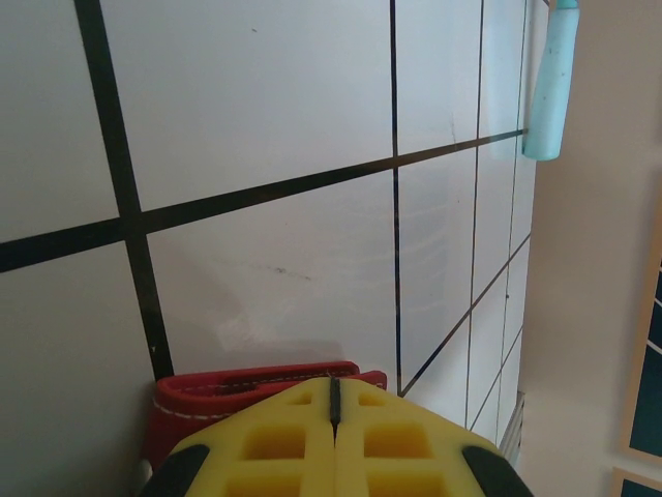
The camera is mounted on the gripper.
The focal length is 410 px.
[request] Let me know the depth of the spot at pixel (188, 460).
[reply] 61 mm
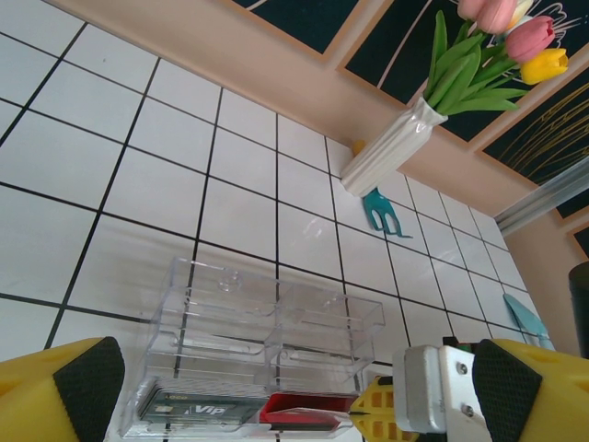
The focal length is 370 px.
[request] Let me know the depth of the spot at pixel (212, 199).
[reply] 440 mm
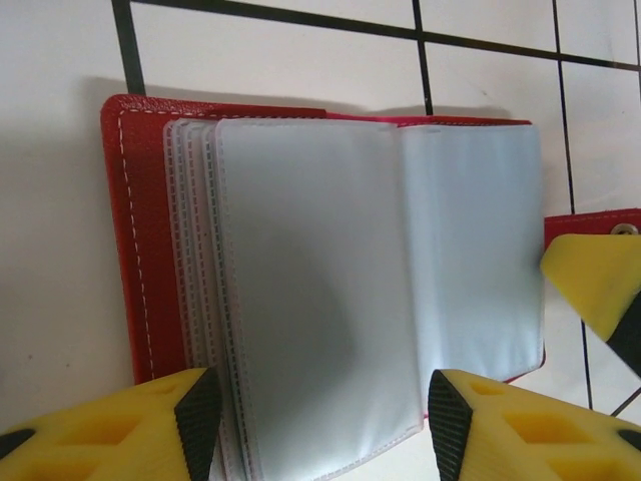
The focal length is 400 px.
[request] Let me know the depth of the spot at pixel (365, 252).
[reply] 111 mm
